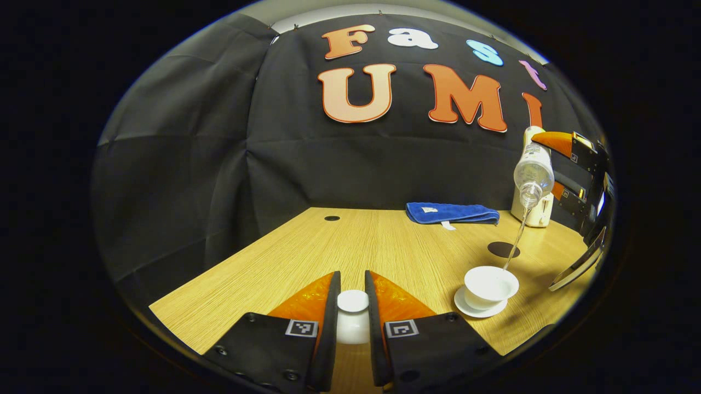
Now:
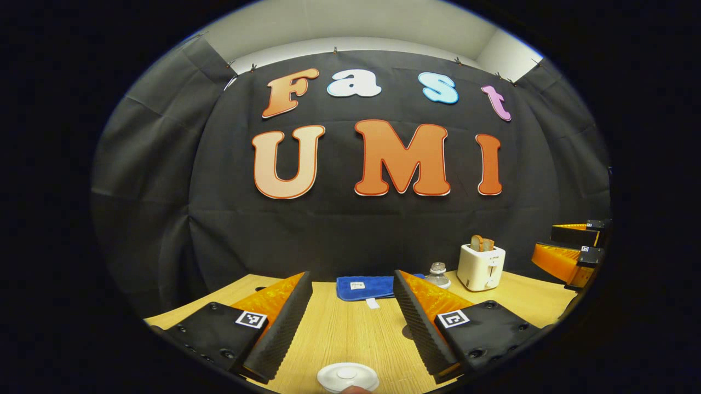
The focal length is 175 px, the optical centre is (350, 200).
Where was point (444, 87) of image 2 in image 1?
[490, 53]
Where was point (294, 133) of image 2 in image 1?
[365, 69]
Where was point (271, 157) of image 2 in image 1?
[342, 88]
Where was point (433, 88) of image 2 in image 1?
[481, 52]
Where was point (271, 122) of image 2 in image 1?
[336, 62]
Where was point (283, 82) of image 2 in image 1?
[340, 34]
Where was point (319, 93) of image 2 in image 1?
[380, 42]
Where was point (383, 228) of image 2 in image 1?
[454, 156]
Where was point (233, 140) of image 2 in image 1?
[294, 80]
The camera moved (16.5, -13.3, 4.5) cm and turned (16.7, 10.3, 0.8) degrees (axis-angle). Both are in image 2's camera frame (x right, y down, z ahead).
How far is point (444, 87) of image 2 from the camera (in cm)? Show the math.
Same point in image 1: (490, 53)
Lens distortion: too large to triangulate
Depth ≈ 63.7 cm
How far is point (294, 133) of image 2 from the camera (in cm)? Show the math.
Same point in image 1: (365, 69)
Lens distortion: too large to triangulate
Depth ≈ 62.5 cm
